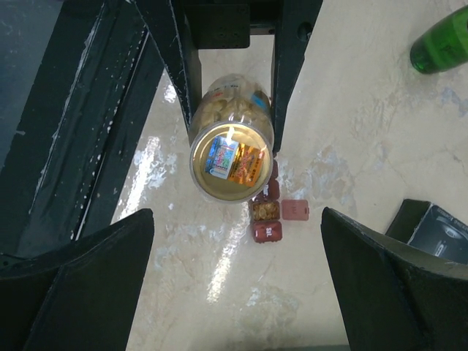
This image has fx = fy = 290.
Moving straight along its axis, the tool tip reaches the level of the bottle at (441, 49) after 0.301 m.
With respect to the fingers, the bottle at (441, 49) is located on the right.
